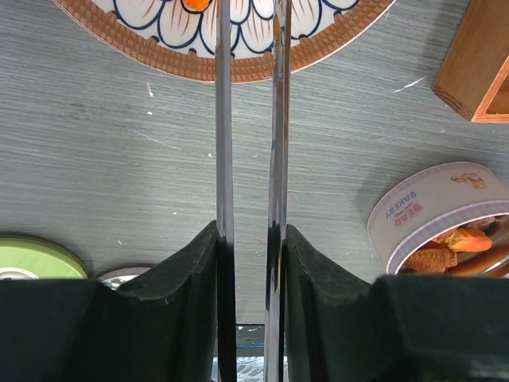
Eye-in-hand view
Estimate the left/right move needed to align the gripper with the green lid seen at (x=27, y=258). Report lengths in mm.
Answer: My estimate is 210 mm to the left.
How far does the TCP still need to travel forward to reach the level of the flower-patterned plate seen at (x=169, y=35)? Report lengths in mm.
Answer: About 90 mm along the axis.
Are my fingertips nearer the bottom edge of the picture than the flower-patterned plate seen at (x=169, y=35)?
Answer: Yes.
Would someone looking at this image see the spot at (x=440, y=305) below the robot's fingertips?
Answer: Yes.
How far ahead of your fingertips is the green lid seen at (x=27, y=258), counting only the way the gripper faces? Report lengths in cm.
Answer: It's 5.2 cm.
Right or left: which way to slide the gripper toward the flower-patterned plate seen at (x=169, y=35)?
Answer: Going by the photo, left.
